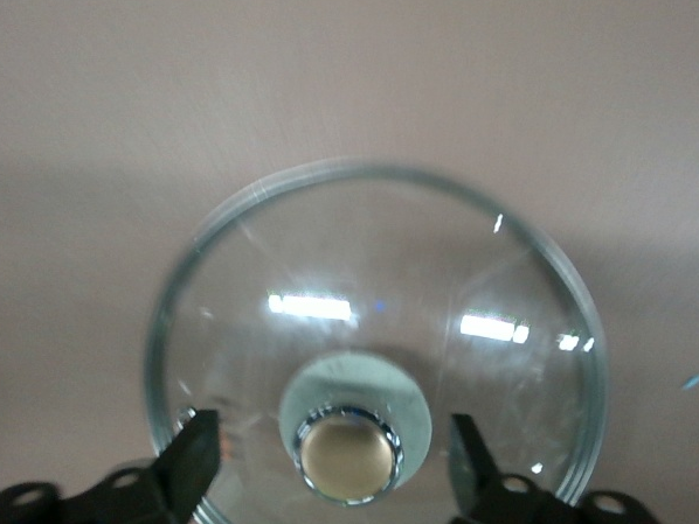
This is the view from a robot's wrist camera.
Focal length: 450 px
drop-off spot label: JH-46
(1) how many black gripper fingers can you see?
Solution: two of them
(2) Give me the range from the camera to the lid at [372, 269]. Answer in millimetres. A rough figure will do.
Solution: 235 millimeters
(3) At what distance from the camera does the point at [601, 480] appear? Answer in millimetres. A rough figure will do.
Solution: 232 millimeters
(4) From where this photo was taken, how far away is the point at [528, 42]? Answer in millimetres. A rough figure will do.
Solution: 215 millimeters
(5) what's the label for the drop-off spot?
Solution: the drop-off spot is labelled JH-46.
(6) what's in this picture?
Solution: a round clear glass lid with a shiny knob in the middle sits on a plain beige-grey surface, with two black gripper fingers reaching in from the bottom.
